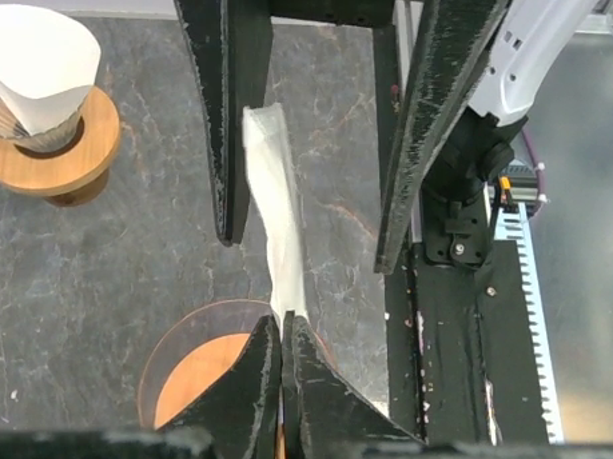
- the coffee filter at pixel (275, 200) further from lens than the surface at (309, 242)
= No.
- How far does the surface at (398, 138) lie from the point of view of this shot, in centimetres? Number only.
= 14.5
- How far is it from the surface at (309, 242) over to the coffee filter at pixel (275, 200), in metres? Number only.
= 0.479
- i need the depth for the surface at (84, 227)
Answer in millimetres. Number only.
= 612
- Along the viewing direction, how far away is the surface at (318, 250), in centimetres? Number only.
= 61.4
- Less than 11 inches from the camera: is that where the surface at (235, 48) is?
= Yes.
